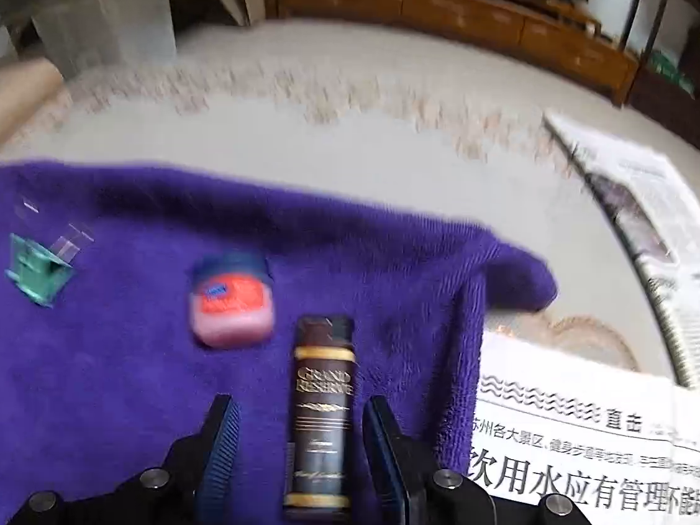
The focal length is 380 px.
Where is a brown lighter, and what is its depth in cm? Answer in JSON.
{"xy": [322, 417], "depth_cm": 13.4}
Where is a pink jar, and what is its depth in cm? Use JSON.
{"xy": [232, 300], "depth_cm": 15.0}
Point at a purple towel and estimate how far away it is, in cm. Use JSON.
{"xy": [76, 395], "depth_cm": 14.9}
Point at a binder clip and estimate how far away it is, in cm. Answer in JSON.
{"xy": [40, 274], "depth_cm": 17.1}
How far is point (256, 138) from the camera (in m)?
0.249
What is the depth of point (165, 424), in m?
0.142
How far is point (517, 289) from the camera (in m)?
0.152
